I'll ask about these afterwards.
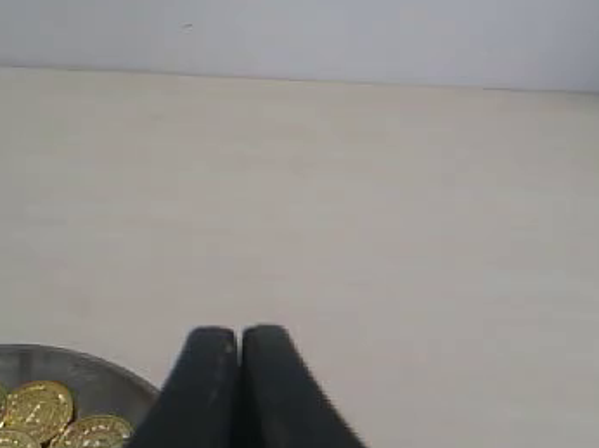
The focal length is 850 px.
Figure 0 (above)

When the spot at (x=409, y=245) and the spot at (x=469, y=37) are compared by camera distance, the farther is the spot at (x=469, y=37).
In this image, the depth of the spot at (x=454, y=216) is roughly 54.3 centimetres.
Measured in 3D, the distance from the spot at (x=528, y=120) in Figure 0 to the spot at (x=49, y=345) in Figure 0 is 40.6 centimetres.
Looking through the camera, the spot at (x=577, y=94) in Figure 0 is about 70.5 centimetres away.
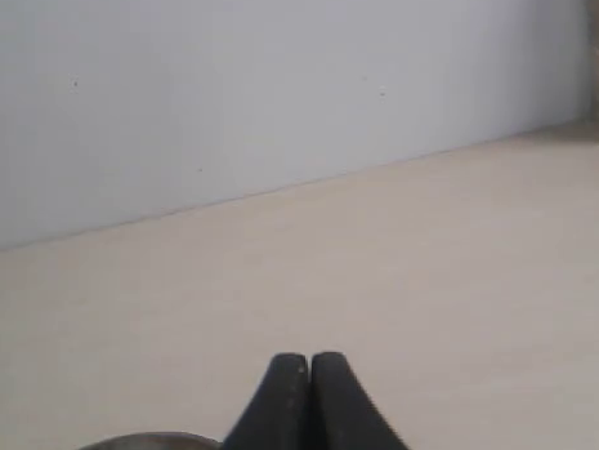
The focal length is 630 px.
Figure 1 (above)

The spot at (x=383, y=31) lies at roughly 63.2 centimetres from the camera.
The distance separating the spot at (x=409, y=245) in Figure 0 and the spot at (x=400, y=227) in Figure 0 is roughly 1.9 centimetres.
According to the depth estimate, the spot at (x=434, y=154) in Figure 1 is 71.1 centimetres from the camera.
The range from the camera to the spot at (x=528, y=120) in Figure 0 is 66.2 centimetres.
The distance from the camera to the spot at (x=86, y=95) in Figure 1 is 64.7 centimetres.
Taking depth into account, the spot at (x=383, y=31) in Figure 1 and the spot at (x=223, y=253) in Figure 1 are 27.1 centimetres apart.
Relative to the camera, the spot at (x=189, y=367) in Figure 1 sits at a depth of 47.3 centimetres.
